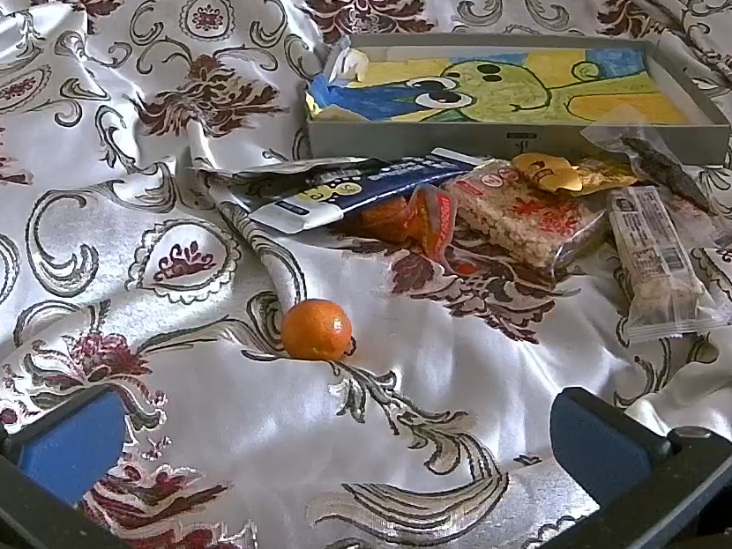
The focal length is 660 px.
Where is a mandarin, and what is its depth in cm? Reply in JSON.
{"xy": [317, 329], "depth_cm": 30.9}
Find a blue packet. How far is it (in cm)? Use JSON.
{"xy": [357, 192], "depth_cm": 39.9}
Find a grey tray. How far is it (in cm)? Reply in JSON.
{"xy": [516, 144], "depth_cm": 48.6}
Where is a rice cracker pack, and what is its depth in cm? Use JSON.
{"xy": [534, 214], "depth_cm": 40.3}
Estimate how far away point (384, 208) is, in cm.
40.6
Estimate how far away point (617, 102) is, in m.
0.590
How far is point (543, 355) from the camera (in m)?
0.321
